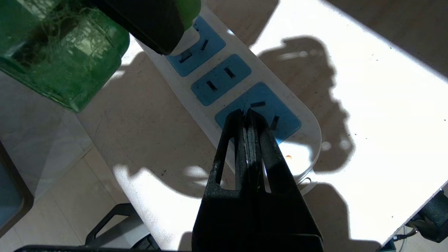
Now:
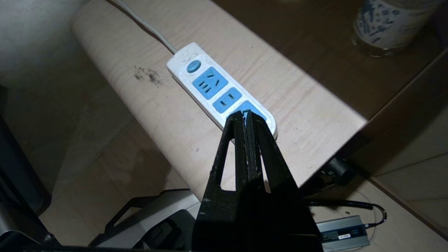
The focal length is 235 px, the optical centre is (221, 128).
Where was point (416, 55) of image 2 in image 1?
out of view
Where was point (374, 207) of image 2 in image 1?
hidden
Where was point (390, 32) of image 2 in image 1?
out of view
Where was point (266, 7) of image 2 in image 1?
out of view
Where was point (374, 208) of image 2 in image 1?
hidden
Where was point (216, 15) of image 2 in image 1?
out of view
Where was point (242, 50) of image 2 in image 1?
out of view
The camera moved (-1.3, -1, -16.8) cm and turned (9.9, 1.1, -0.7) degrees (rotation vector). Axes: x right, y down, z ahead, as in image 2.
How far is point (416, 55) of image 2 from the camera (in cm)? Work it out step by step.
In image 1: out of view, so can't triangulate
Estimated depth ≈ 29.0 cm
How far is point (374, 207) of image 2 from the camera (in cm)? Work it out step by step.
In image 1: hidden, so can't triangulate
Estimated depth ≈ 90.4 cm
